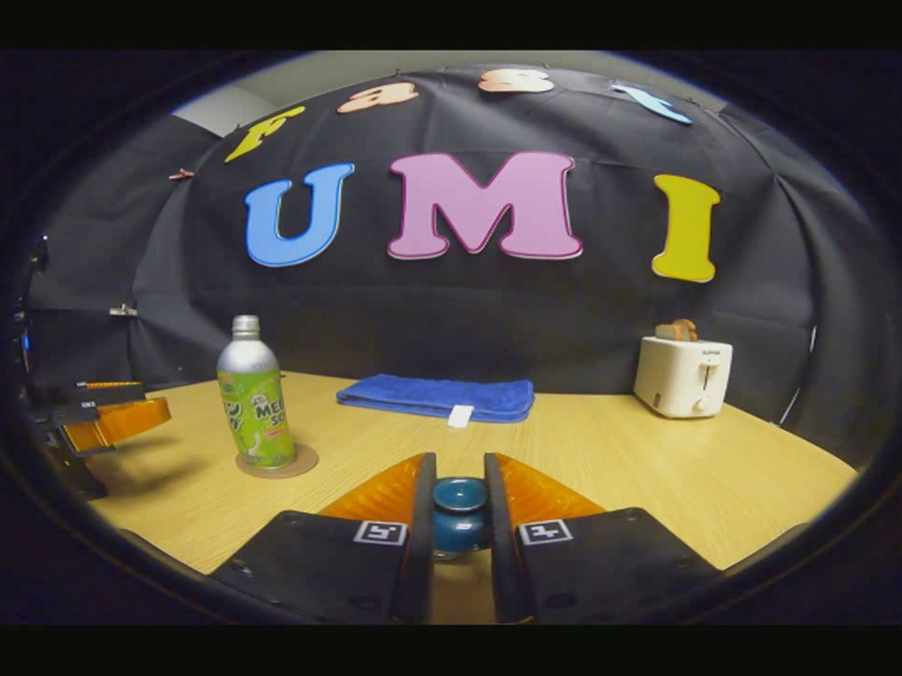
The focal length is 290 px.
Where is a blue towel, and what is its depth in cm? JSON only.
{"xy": [412, 395], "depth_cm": 49.2}
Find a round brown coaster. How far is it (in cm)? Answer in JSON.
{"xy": [303, 463], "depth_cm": 24.1}
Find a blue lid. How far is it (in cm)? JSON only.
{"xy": [458, 494], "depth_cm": 10.6}
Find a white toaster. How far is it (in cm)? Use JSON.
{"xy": [684, 367], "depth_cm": 34.3}
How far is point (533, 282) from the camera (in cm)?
48.9
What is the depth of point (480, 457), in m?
0.30
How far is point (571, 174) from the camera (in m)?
0.38
